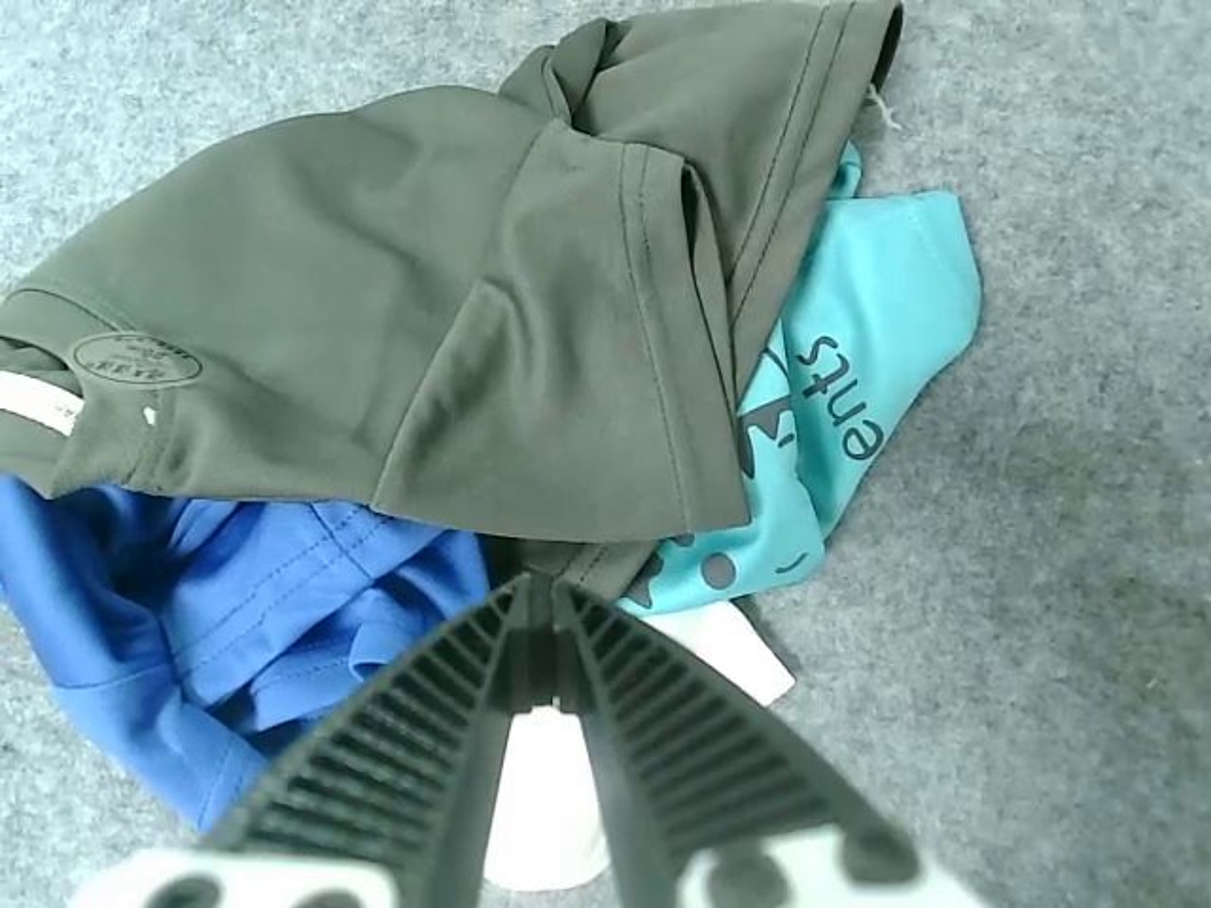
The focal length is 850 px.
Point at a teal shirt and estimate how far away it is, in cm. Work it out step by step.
Pixel: (880, 311)
Opposite edges: (732, 596), (934, 193)
Size in pixels = sqrt((934 - 732)^2 + (596 - 193)^2) = 451 px
Physical size ≈ 14.2 cm
Distance = focal length * physical size / size in pixels = 850 * 14.2 / 451 = 26.8 cm
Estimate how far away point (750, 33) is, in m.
0.26
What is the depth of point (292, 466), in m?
0.21
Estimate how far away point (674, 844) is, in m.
0.08
